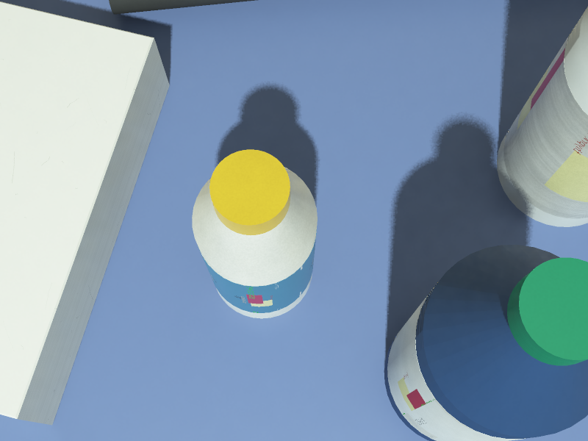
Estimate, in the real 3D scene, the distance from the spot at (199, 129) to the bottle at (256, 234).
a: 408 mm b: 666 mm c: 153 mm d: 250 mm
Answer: c
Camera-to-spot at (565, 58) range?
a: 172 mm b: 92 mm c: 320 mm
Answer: c
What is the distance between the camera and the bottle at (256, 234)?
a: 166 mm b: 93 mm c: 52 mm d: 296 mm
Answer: d
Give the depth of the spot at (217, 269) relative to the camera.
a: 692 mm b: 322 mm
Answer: b
